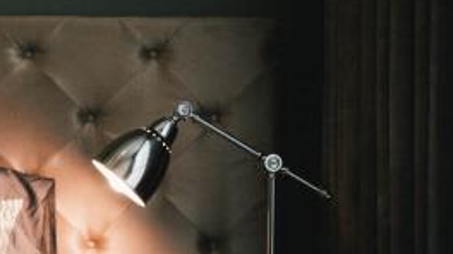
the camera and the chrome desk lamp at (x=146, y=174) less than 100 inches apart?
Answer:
yes
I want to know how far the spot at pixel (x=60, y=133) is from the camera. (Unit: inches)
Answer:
approx. 94.2 inches
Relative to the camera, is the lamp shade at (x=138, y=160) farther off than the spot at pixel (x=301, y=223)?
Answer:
no
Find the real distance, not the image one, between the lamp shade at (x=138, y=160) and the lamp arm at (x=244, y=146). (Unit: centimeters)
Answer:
approx. 19.5 centimeters
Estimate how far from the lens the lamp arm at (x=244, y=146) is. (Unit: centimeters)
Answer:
approx. 210.5 centimeters
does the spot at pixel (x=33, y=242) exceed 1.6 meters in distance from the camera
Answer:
yes
